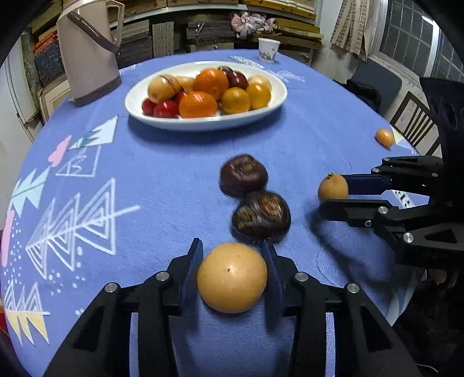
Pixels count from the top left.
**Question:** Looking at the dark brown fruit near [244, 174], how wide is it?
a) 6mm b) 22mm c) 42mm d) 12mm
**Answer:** c

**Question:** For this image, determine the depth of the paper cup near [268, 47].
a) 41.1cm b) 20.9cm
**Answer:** a

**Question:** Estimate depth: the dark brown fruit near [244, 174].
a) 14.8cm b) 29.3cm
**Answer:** a

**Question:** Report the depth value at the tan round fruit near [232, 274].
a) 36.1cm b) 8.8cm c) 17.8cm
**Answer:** b

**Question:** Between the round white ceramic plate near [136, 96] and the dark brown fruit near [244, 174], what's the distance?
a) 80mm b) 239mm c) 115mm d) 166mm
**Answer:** b

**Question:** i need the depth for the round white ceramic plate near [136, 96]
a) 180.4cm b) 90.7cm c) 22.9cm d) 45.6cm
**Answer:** c

